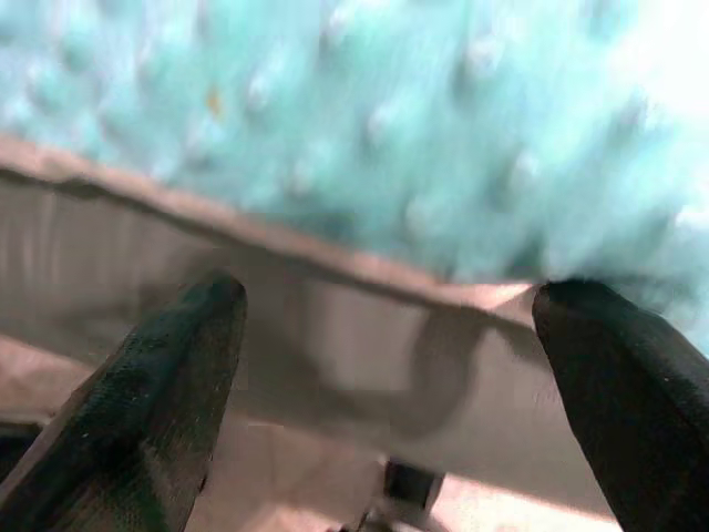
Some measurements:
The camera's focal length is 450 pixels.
Operator: I'd like the distance from the camera to the spot at (684, 133). A rough figure will do.
Robot: The depth at the spot at (684, 133) is 67mm.
Operator: quick q: the spot at (440, 212) under 100mm from the cam? (Y/N)
Robot: Y
Operator: camera to the spot at (401, 22) distance pls
A rough figure will do.
Robot: In this image, the depth of the spot at (401, 22) is roughly 69mm.
Operator: The spot at (607, 259) — depth? A rough figure will do.
Robot: Seen from the camera, the spot at (607, 259) lies at a depth of 81mm.
Operator: What's the camera depth reading for the spot at (476, 112)? A rough figure will do.
Robot: Seen from the camera, the spot at (476, 112) lies at a depth of 72mm.
Operator: Quick one: depth of the spot at (335, 91)? A rough figure will do.
Robot: The spot at (335, 91) lies at roughly 78mm from the camera.
